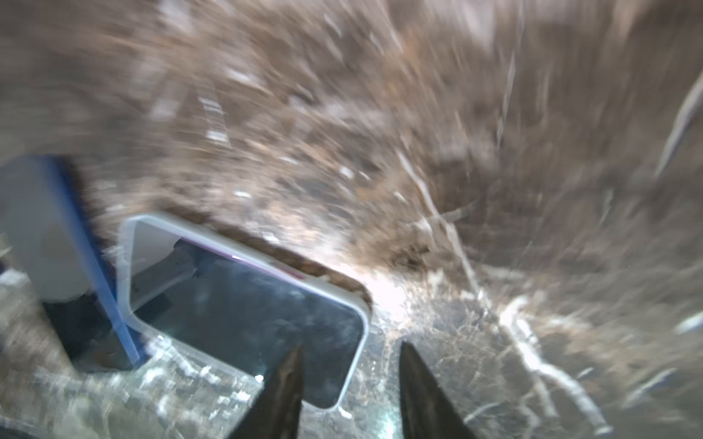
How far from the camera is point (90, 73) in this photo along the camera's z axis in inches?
5.46

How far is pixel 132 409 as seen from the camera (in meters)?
0.20

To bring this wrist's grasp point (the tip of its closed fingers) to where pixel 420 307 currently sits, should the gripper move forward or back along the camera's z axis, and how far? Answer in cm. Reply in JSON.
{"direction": "forward", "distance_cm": 3.7}

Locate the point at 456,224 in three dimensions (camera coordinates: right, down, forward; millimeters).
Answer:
(51, 3, 119)

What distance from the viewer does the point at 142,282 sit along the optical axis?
0.15m

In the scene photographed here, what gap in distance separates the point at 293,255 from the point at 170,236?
7.5cm

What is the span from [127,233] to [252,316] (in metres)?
0.10

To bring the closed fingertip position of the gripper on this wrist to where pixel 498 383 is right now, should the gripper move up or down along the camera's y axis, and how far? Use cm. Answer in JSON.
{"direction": "down", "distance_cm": 3.4}

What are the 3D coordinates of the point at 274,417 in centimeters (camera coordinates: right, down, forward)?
(-2.1, 5.1, 6.7)

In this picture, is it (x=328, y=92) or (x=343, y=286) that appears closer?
(x=328, y=92)

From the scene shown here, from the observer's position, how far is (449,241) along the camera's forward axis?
122 mm

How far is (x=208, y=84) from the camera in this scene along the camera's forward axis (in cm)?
12.7

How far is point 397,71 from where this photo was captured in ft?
0.36

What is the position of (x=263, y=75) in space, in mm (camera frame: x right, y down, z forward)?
(-44, -66, 121)

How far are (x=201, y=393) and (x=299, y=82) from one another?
207 mm

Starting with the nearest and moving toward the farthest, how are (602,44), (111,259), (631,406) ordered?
(602,44)
(631,406)
(111,259)

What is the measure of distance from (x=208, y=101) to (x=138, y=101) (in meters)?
0.04

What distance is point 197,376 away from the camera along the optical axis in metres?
0.17

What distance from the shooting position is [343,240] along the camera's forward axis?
13.2 centimetres

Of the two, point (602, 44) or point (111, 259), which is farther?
point (111, 259)

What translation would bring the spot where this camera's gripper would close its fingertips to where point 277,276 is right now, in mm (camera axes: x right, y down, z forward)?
(-39, -21, 39)

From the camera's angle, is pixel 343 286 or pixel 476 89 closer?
pixel 476 89

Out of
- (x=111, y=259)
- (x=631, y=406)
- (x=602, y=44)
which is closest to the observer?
(x=602, y=44)

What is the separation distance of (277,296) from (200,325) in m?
0.06

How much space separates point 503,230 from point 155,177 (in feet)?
0.63

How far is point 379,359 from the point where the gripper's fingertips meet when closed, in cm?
5.9

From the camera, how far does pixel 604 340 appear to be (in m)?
0.12
